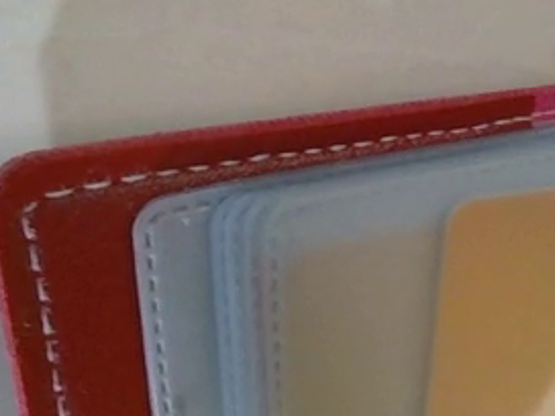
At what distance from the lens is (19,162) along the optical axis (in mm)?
69

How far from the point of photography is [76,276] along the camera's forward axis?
0.072m

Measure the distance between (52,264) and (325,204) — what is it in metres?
0.025

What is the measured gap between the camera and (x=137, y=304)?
74 mm

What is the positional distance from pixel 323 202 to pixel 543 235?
29 millimetres

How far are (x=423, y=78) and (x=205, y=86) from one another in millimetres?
24

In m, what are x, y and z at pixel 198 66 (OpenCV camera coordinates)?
(-0.007, -0.013, 0.075)

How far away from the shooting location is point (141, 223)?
0.073m

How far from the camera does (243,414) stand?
78 mm

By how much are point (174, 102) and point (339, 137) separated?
0.053 ft

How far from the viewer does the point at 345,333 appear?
80 mm

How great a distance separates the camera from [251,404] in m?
0.078

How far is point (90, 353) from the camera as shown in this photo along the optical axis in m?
0.073

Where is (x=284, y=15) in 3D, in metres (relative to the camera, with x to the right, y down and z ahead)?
(0.001, -0.018, 0.077)

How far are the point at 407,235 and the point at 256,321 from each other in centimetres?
1.8

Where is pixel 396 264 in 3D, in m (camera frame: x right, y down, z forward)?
(0.012, 0.006, 0.081)

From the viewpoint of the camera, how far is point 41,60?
7.0 cm
